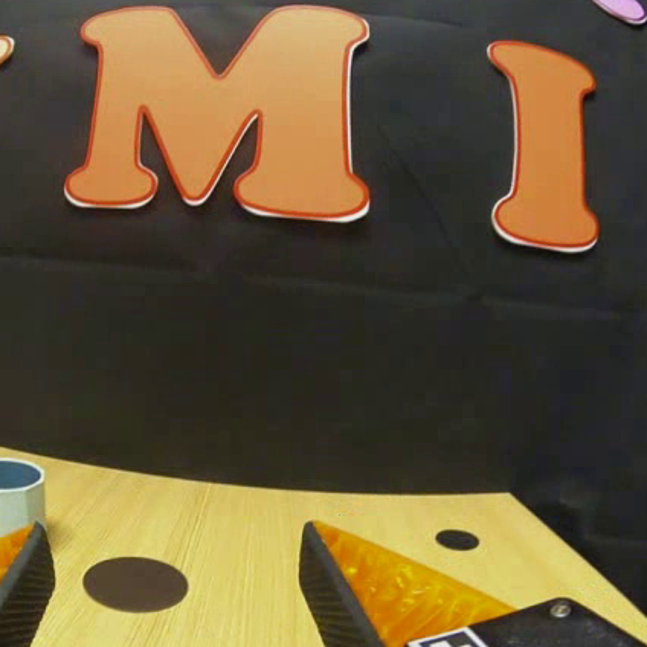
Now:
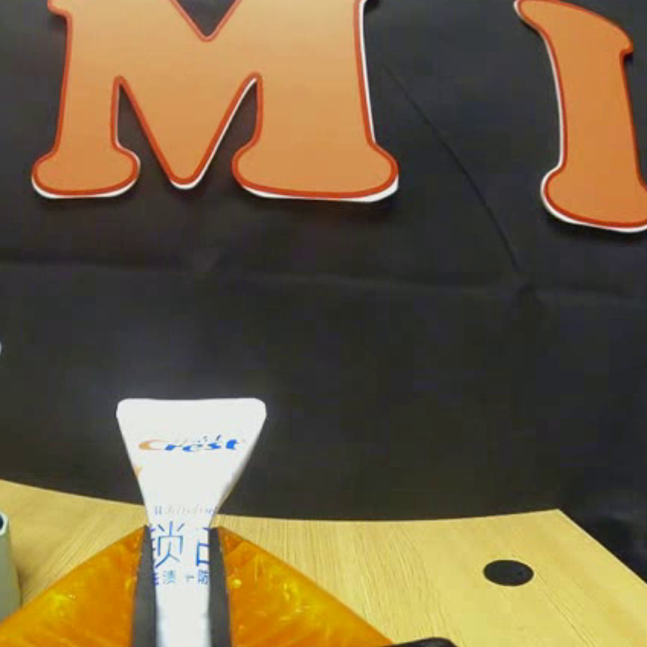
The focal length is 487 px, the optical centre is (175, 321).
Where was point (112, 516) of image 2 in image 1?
[116, 483]
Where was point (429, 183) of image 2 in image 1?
[395, 206]
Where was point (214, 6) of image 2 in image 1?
[226, 46]
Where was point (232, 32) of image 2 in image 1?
[240, 73]
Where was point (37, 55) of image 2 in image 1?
[69, 77]
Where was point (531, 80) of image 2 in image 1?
[494, 118]
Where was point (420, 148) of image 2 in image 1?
[389, 176]
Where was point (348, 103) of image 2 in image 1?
[332, 139]
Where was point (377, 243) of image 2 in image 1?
[350, 254]
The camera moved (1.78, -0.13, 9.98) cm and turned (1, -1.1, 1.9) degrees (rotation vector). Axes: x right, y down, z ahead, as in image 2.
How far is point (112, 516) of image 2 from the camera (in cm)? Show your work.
Match in image 1: (116, 483)
Lens distortion: too large to triangulate
Depth by eye ≈ 48.9 cm
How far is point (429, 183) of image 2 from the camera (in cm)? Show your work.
Match in image 1: (395, 206)
Lens distortion: too large to triangulate
Depth by eye ≈ 37.1 cm
